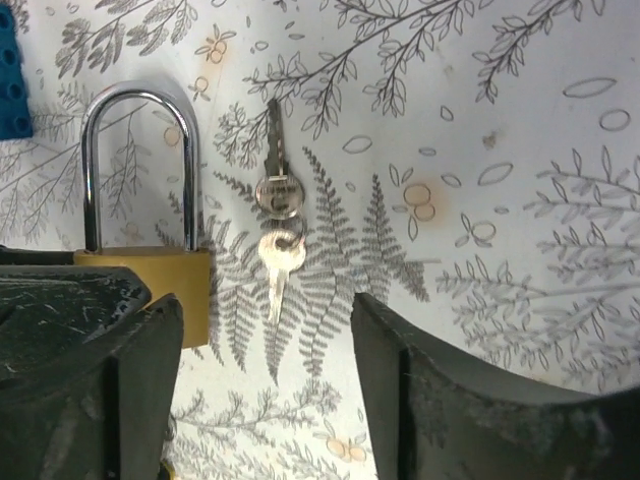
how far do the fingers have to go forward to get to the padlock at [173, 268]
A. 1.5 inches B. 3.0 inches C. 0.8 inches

A

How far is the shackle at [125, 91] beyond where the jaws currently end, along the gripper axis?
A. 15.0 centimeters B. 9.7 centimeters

B

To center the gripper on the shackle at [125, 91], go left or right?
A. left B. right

A

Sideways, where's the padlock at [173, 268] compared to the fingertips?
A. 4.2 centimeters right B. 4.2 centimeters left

B

